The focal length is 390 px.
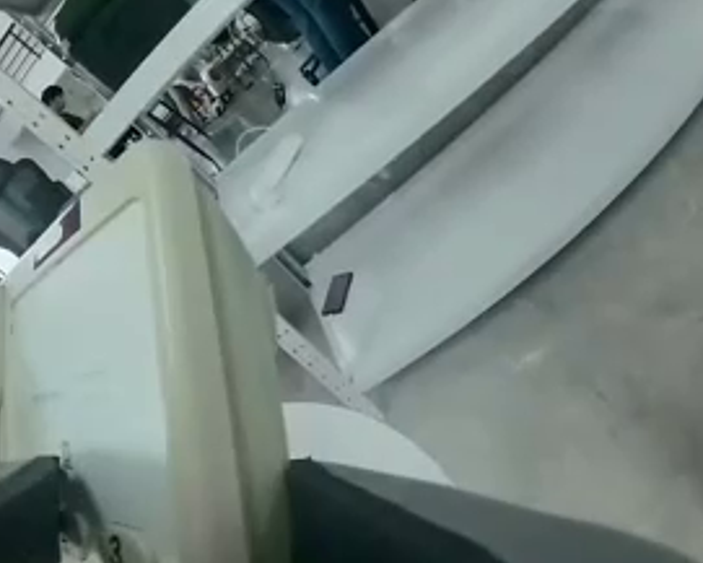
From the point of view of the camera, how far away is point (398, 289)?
3.451ft

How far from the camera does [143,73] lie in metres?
0.476

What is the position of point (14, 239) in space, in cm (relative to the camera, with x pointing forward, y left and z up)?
(123.0, 138.9, 18.6)

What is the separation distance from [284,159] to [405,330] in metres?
0.472

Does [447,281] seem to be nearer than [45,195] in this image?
Yes

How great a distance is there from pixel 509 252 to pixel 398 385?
16.27 inches

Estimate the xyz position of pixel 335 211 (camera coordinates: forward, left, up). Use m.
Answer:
(1.309, 0.045, 0.226)

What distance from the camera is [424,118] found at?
0.669 meters

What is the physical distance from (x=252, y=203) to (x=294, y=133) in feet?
0.795

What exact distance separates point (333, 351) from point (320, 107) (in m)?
0.604

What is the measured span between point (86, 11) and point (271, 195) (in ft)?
1.675

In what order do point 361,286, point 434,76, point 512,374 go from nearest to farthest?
point 434,76 < point 512,374 < point 361,286

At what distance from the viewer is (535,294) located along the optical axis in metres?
1.009

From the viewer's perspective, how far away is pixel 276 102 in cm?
290.6

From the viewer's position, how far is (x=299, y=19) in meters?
1.397

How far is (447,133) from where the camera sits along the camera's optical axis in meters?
1.269

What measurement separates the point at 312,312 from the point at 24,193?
4.170ft

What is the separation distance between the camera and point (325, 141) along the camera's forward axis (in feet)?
2.556

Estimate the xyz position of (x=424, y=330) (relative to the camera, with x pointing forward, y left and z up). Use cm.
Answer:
(93.2, -16.2, -10.8)

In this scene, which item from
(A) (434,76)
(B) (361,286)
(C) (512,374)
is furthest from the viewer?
(B) (361,286)

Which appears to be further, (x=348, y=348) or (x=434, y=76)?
(x=348, y=348)

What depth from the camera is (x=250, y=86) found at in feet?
12.012
